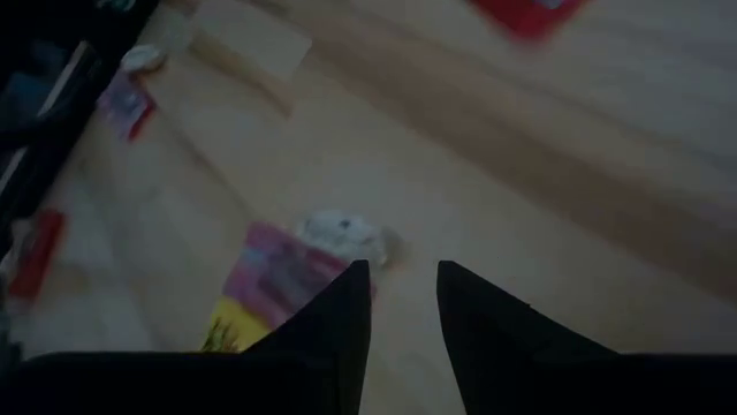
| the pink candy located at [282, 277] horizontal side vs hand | Left. |
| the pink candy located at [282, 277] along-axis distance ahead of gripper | 117 mm. |
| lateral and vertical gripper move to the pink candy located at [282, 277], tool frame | Left by 68 mm and down by 70 mm. |
